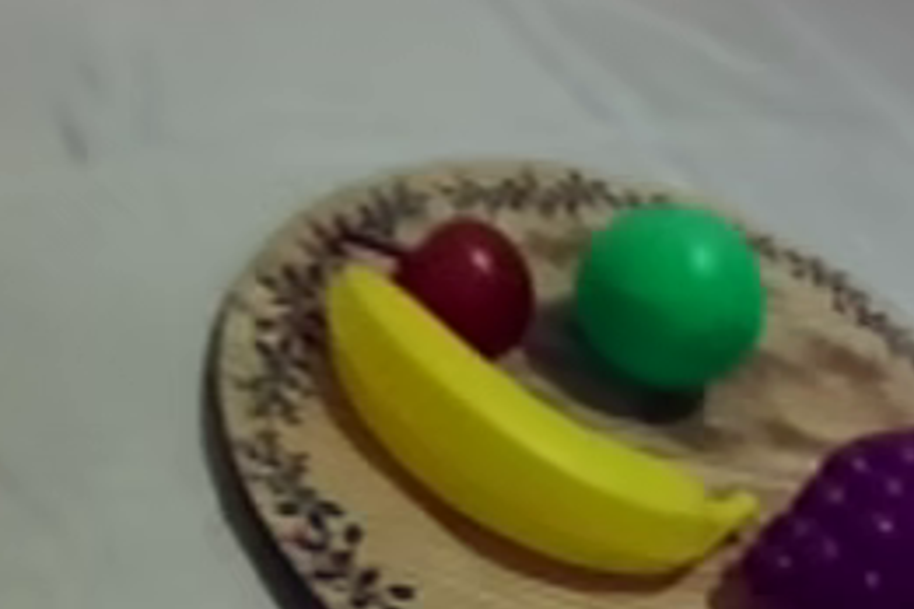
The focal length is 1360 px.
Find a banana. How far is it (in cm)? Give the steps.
Location: (586, 498)
Endpoints: (329, 338), (698, 559)
Size in the image = √((698 − 329)² + (559 − 338)²) = 430 px
Physical size ≈ 13.3 cm
Distance from the camera = focal length × physical size / size in the image = 1360 × 13.3 / 430 = 42.1 cm
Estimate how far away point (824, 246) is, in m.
0.594
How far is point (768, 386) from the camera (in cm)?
49.9
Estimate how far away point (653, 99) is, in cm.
66.1
